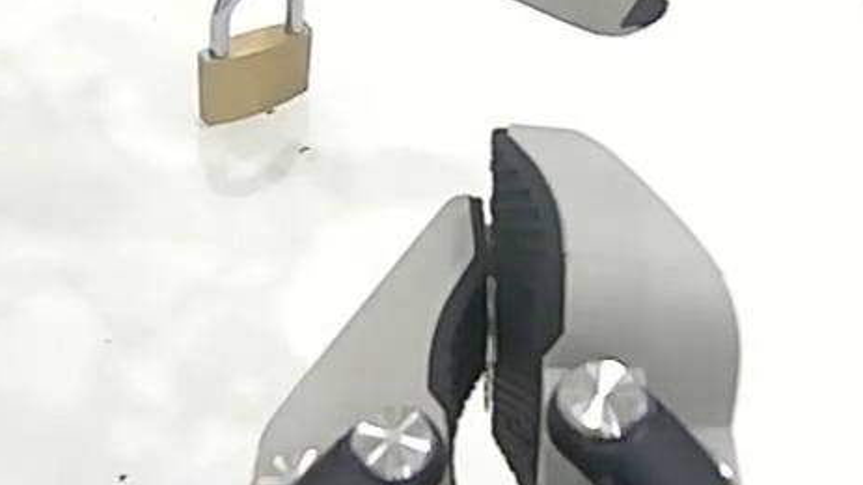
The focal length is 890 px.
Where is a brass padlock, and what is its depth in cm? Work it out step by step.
Position in the image: (254, 71)
Endpoints: (209, 45), (310, 45)
Size in the image = 310 - 209 = 101 px
Actual size: about 3.9 cm
Distance from the camera = focal length * actual size / size in the image = 890 * 3.9 / 101 = 34.4 cm
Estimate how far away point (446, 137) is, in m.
0.37
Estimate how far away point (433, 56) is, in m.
0.40
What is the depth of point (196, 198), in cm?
31.9
